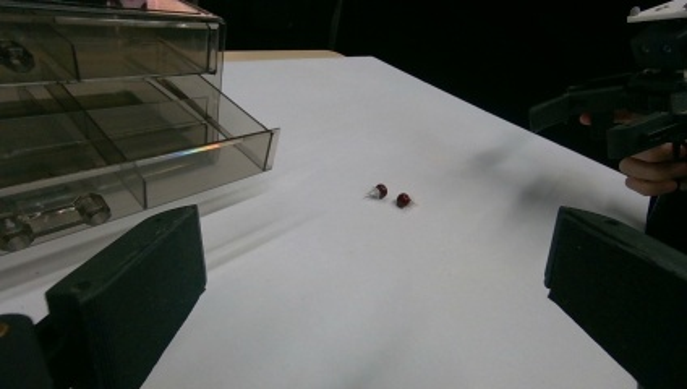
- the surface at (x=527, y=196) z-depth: 36.8 cm.
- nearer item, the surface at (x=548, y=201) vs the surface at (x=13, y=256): The surface at (x=13, y=256).
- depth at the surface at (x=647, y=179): 32.7 cm.
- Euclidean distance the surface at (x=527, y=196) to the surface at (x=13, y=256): 40.7 cm.
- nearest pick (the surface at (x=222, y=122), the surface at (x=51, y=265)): The surface at (x=51, y=265).
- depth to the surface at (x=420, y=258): 24.9 cm.
